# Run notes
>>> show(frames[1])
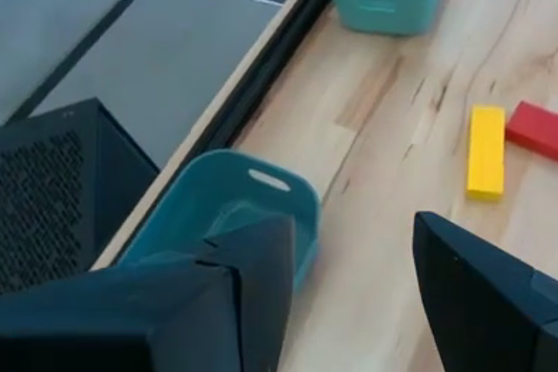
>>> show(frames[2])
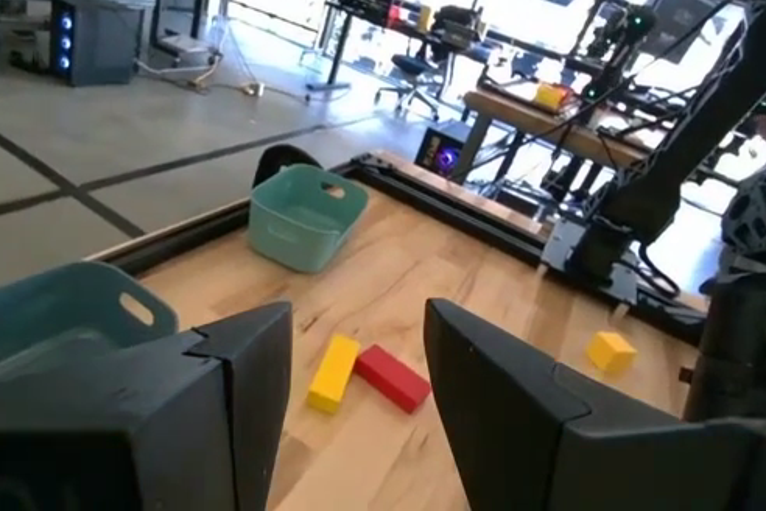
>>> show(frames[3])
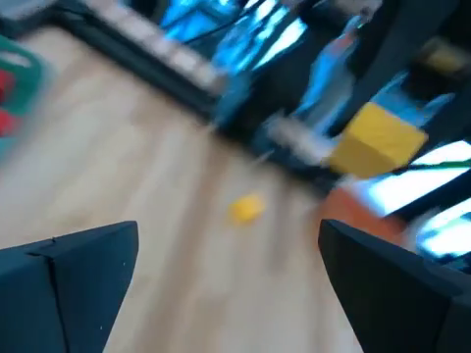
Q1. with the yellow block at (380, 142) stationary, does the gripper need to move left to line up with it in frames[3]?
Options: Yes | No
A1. No

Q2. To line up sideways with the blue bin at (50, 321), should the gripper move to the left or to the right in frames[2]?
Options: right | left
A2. left

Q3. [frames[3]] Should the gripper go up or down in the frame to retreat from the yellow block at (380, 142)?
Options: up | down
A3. down

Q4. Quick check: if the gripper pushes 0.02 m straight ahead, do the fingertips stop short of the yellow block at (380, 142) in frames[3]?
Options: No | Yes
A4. Yes

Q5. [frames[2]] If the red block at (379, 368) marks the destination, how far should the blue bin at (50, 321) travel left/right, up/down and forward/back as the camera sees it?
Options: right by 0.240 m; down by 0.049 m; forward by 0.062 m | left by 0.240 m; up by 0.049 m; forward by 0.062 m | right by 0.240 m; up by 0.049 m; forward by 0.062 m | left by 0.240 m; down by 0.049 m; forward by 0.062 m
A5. right by 0.240 m; down by 0.049 m; forward by 0.062 m

